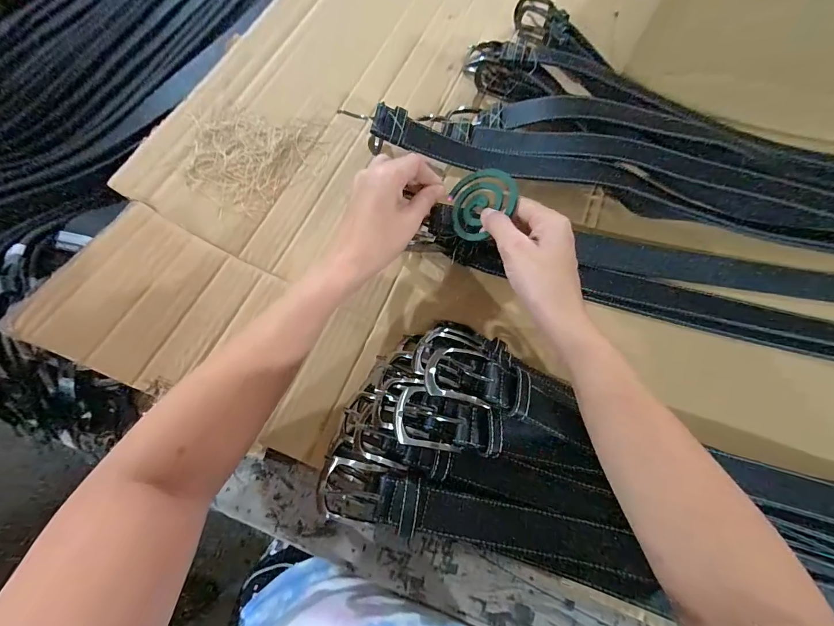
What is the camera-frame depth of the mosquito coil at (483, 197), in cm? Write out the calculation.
Edges: (483, 169), (483, 240)
True size across the line of sight ≈ 6.7 cm
Apparent size = 240 − 169 = 71 px
Focal length ≈ 360 px
Depth = focal length × true size ÷ apparent size = 360 × 6.7 ÷ 71 = 34.0 cm
